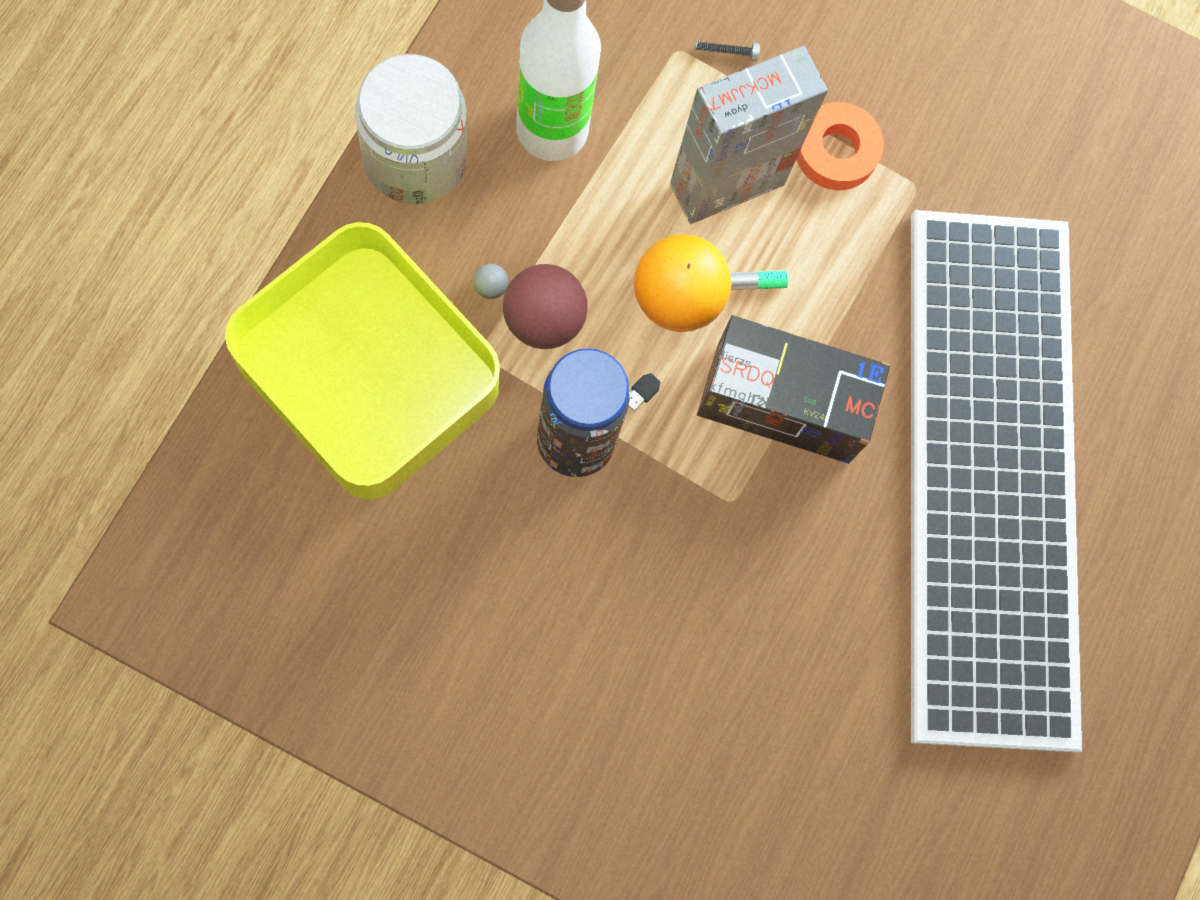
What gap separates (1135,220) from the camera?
1.324 meters

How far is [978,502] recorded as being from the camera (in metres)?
1.236

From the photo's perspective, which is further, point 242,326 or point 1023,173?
point 1023,173

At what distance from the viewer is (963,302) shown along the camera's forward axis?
4.187 ft

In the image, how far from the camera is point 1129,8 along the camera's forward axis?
4.506ft

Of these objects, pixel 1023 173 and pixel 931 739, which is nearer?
pixel 931 739

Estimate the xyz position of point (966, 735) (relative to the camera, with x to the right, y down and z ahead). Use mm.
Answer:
(279, 217, 1194)

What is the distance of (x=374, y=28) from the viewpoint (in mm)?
2200

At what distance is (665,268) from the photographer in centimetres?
120.9

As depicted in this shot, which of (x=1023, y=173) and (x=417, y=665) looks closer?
(x=417, y=665)

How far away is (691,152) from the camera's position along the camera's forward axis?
120.9 cm

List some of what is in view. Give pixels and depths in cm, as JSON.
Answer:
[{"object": "plug", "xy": [643, 390], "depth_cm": 124.6}, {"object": "ball", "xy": [545, 306], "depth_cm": 119.8}]

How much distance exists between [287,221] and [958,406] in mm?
1153

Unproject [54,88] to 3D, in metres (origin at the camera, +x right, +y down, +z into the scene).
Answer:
(-0.745, -0.494, 2.143)

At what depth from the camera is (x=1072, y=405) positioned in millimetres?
1266

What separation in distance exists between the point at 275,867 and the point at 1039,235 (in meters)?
1.197

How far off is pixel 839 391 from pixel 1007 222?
237 mm

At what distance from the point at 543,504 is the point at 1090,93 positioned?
0.595m
